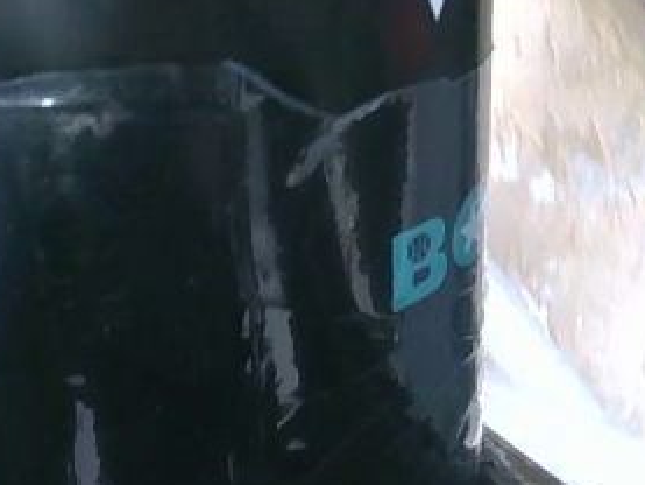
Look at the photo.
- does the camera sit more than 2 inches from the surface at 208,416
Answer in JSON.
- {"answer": true}
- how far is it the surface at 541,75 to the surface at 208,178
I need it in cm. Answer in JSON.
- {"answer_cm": 27.7}
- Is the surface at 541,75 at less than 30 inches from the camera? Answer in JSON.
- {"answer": true}
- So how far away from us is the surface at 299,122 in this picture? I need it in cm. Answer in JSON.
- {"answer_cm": 8.1}
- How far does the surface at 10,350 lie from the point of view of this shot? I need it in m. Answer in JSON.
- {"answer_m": 0.087}
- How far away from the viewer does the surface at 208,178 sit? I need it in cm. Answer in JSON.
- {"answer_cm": 8.0}
